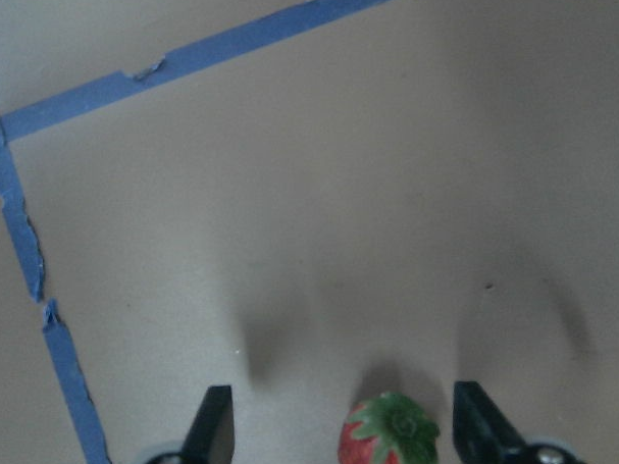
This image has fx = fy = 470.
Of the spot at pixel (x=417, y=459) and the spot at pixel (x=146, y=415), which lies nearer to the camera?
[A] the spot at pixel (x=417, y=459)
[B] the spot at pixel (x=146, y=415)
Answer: A
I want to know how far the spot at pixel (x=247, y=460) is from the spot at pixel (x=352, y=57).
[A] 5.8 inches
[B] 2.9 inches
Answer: A
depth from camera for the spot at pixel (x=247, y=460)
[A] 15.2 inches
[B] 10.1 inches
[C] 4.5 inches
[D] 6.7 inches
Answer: D
